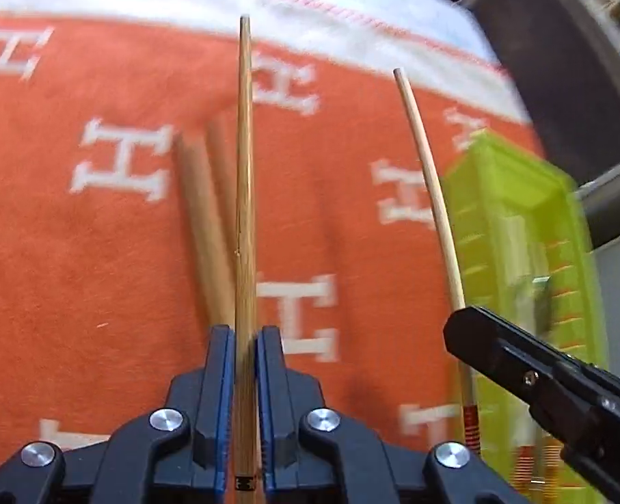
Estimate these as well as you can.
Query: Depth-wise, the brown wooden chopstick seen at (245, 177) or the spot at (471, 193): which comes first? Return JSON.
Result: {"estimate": "brown wooden chopstick seen at (245, 177)"}
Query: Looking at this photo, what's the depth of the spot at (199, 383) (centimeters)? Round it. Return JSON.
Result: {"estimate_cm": 10}
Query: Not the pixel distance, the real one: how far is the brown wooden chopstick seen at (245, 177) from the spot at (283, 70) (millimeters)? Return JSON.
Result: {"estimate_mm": 145}
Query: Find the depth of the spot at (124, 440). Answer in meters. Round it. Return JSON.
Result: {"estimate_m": 0.07}
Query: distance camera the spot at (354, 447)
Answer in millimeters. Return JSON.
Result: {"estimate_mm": 76}
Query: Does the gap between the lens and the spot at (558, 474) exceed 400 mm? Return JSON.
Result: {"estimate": false}
